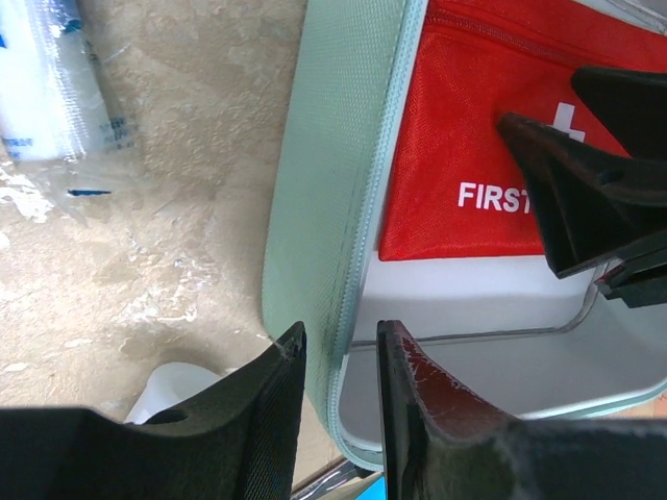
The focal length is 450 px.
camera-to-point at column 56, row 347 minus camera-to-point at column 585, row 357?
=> -0.042 m.
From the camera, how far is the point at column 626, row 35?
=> Estimated at 0.224 m.
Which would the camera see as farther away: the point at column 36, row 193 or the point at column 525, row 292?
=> I think the point at column 525, row 292.
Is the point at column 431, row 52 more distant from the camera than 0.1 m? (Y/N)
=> Y
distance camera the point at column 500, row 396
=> Roughly 0.183 m.
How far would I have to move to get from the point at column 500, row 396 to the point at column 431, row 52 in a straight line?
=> roughly 0.149 m
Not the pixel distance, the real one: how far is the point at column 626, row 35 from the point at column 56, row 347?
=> Somewhere around 0.310 m.
